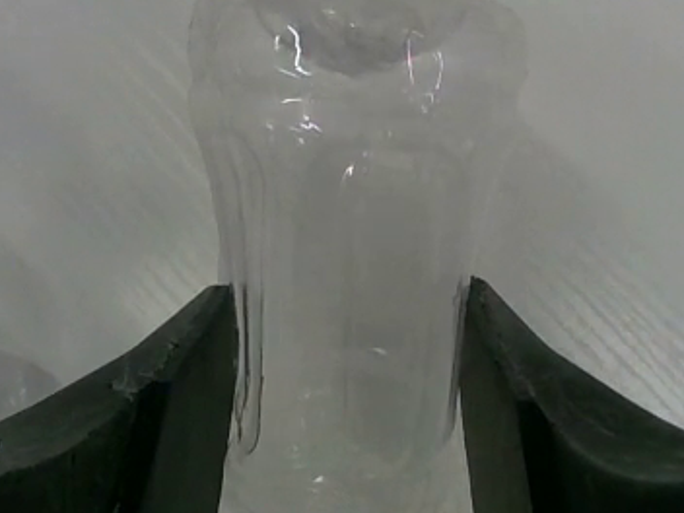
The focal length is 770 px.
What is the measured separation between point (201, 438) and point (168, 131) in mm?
142

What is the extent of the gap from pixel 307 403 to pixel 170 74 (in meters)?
0.108

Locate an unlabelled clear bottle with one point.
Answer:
(356, 173)

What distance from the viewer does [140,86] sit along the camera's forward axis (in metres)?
0.236

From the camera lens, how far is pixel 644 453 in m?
0.069

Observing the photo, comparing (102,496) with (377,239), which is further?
(377,239)

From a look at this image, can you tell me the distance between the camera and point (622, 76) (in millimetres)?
213

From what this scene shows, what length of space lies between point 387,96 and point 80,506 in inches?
6.78

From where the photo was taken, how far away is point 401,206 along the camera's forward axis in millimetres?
225

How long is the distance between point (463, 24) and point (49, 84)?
129mm

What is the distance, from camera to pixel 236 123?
22.8cm

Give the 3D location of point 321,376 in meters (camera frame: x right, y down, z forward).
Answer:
(-0.006, 0.035, 0.232)

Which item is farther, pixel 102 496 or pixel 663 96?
pixel 663 96

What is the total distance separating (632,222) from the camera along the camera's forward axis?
0.708 ft

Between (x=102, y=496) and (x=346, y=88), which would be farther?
(x=346, y=88)

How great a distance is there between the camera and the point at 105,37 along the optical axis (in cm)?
23.6

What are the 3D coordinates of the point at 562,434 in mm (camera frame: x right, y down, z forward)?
(22, 18, 77)

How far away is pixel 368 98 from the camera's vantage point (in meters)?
0.223
